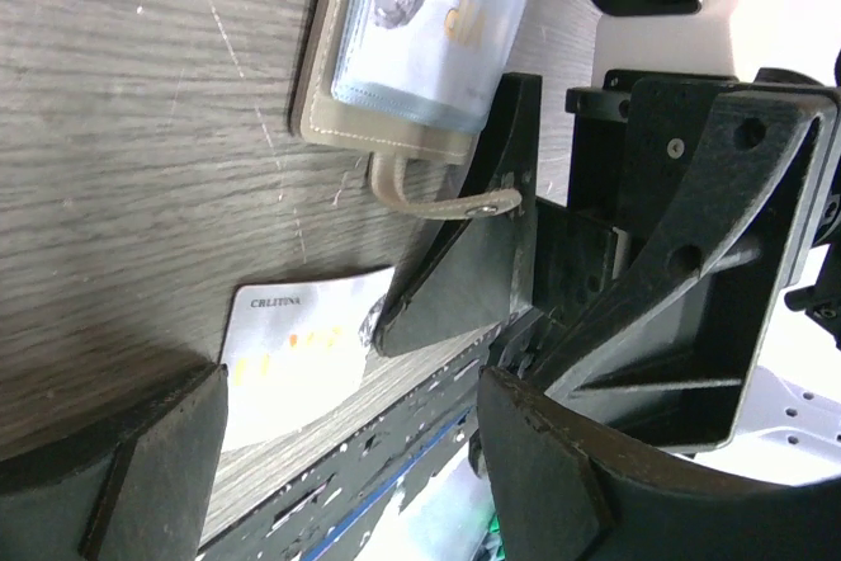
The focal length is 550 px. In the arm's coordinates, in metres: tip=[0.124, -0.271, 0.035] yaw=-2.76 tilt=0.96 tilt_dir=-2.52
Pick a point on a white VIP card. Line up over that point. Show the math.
White VIP card: pixel (299, 326)
Going straight down, the gripper lands at: (269, 332)
Gap right in the image ≈ 0.013 m
Gap up in the image ≈ -0.007 m
Image right, in the arm's axes = (cos(yaw), sin(yaw)) = (cos(-2.76), sin(-2.76)) = (-0.928, -0.372)
Image up, in the arm's axes = (-sin(yaw), cos(yaw)) = (0.372, -0.928)
Move = gap right × image right + gap up × image up = 0.013 × (-0.928, -0.372) + (-0.007) × (0.372, -0.928) = (-0.015, 0.002) m
Goal = tip + move = (0.124, -0.271) + (-0.015, 0.002) = (0.109, -0.269) m
Length of the move = √((-0.015)² + 0.002²) = 0.015 m
Already lined up (within 0.02 m)? 0.015 < 0.02, so yes
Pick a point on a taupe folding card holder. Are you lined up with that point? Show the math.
Taupe folding card holder: pixel (332, 123)
Going straight down, the gripper lands at: (269, 332)
Gap right in the image ≈ 0.026 m
Gap up in the image ≈ 0.055 m
Image right, in the arm's axes = (cos(yaw), sin(yaw)) = (cos(-2.76), sin(-2.76)) = (-0.928, -0.372)
Image up, in the arm's axes = (-sin(yaw), cos(yaw)) = (0.372, -0.928)
Move = gap right × image right + gap up × image up = 0.026 × (-0.928, -0.372) + 0.055 × (0.372, -0.928) = (-0.004, -0.061) m
Goal = tip + move = (0.124, -0.271) + (-0.004, -0.061) = (0.120, -0.332) m
Length of the move = √((-0.004)² + (-0.061)²) = 0.061 m
Lined up (within 0.02 m)? 0.061 ≥ 0.02, so no
